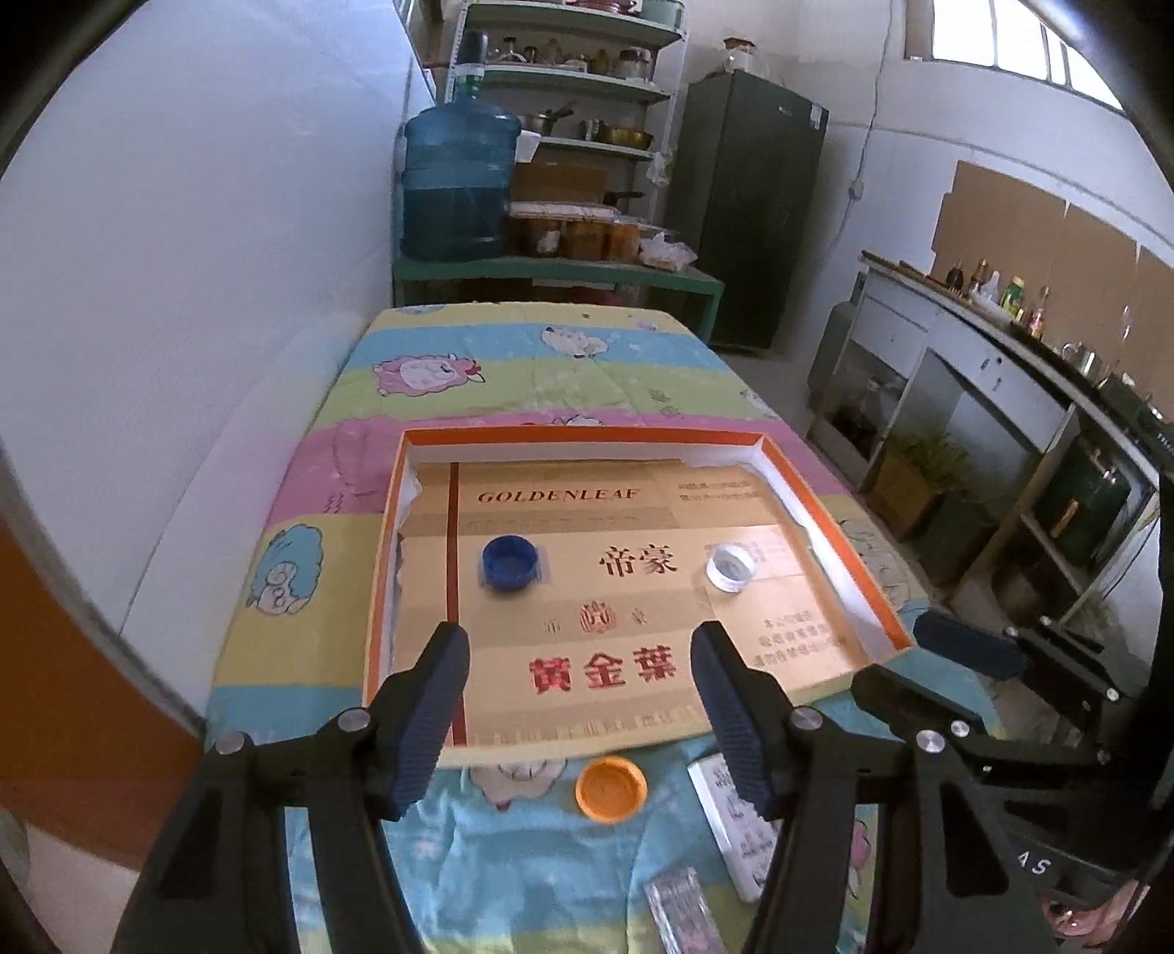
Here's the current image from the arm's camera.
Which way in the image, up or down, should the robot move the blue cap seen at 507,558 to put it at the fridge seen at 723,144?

up

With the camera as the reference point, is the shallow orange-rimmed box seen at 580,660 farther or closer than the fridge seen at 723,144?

closer

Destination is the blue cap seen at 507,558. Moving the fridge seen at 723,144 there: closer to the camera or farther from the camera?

closer

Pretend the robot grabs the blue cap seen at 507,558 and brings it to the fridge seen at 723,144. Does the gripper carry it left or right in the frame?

right

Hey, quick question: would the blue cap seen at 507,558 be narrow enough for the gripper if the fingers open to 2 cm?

no

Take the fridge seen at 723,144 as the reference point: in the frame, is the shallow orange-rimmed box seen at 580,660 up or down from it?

down

